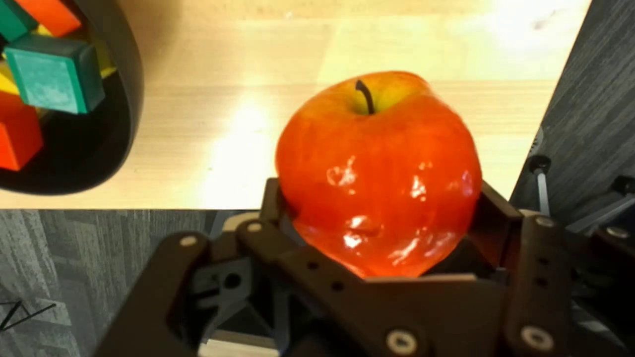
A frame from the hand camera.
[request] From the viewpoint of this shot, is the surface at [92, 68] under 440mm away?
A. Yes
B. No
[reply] A
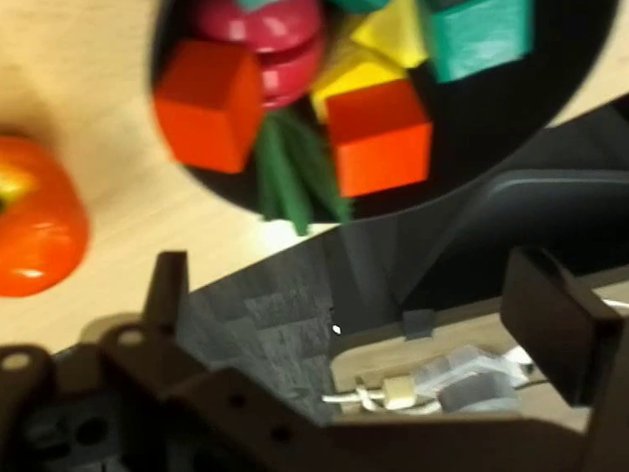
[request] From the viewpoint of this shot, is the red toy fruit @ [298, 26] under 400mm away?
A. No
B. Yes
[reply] B
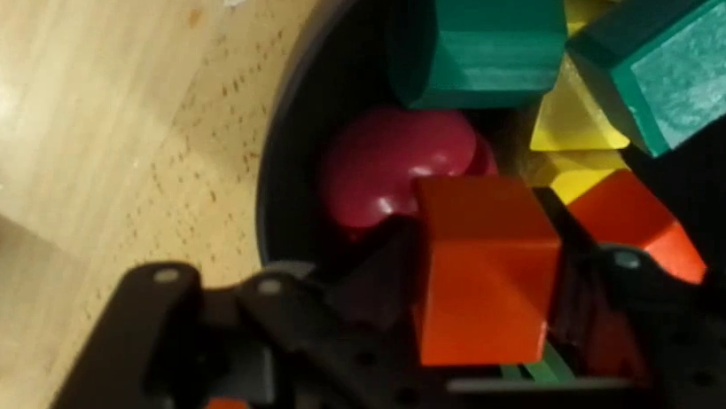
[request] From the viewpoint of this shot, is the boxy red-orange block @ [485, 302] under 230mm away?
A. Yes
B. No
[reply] A
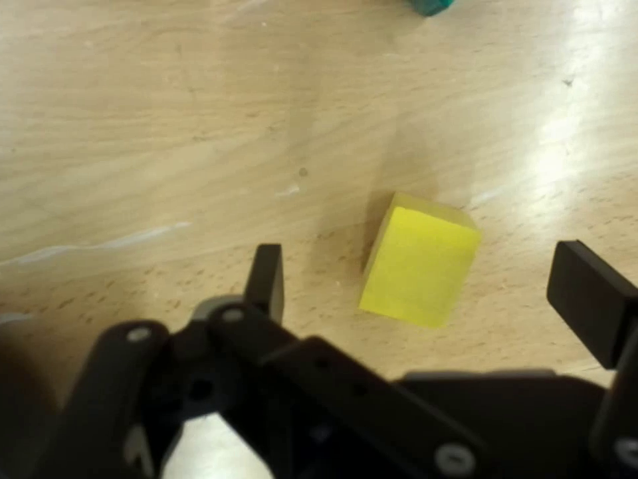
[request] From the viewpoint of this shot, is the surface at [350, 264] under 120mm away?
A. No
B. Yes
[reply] A
